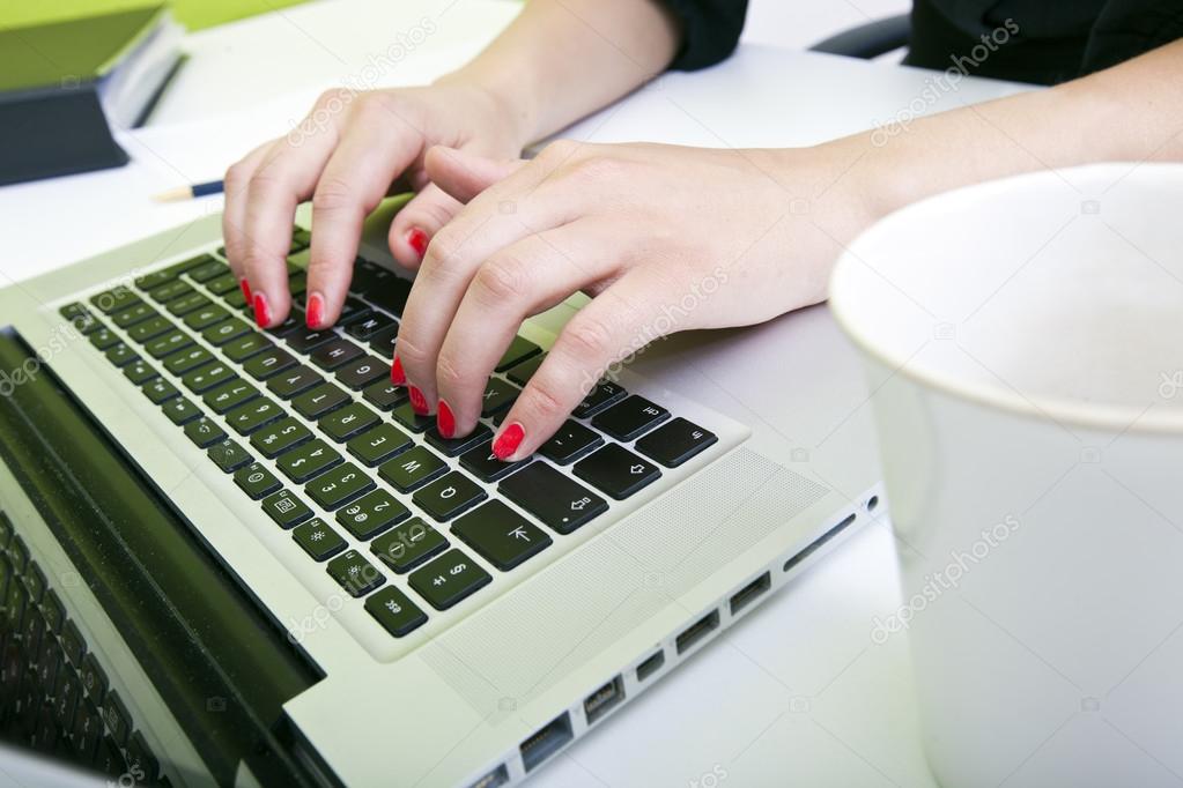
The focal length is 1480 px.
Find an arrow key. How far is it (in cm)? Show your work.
Pixel: (616, 470)
Edges: (575, 466), (659, 476)
Size in the image = sqrt((659 - 575)^2 + (476 - 466)^2) = 85 px
True size ≈ 2.8 cm
Distance from the camera = focal length * true size / size in the image = 1480 * 2.8 / 85 = 48.8 cm
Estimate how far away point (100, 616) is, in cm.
47.0
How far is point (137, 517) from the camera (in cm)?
50.2
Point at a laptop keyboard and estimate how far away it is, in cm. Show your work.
Pixel: (372, 436)
Edges: (65, 313), (596, 517)
Size in the image = sqrt((596 - 65)^2 + (517 - 313)^2) = 569 px
True size ≈ 19.7 cm
Distance from the camera = focal length * true size / size in the image = 1480 * 19.7 / 569 = 51.2 cm
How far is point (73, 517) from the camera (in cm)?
51.2
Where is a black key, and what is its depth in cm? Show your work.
Pixel: (553, 497)
Edges: (507, 478), (601, 513)
Size in the image = sqrt((601 - 507)^2 + (513 - 478)^2) = 100 px
True size ≈ 3.2 cm
Distance from the camera = focal length * true size / size in the image = 1480 * 3.2 / 100 = 47.4 cm
